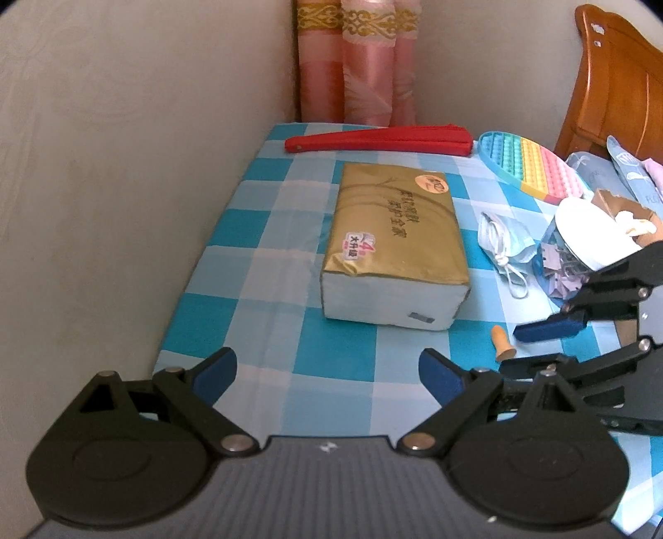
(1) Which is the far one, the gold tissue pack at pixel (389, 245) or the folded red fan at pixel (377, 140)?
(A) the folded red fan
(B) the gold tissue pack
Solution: A
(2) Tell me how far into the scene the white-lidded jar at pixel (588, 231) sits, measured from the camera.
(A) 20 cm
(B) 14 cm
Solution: A
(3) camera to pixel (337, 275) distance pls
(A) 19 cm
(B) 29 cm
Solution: A
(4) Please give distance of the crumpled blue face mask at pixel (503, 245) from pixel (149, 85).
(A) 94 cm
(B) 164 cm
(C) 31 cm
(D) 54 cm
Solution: C
